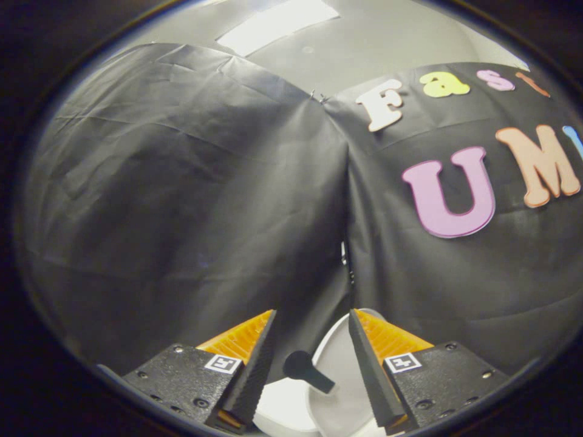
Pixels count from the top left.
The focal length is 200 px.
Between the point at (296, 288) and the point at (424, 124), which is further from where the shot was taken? point at (424, 124)
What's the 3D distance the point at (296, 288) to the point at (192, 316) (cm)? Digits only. 23.7
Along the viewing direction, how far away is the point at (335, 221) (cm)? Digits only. 58.0
